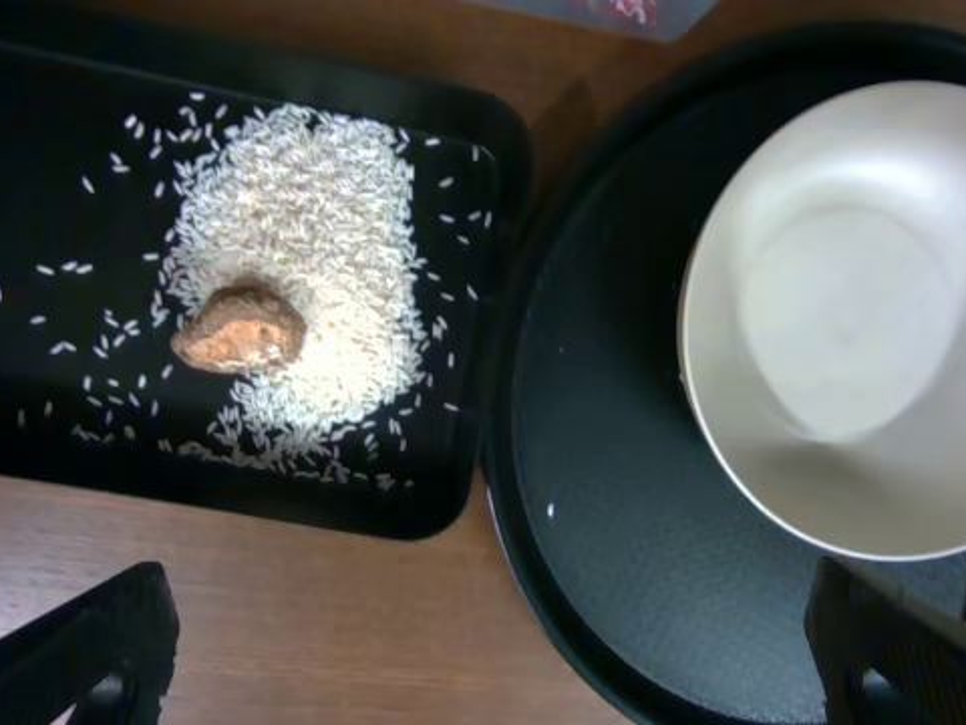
range to the shallow black tray at column 23, row 79 from gripper tips:
325 millimeters
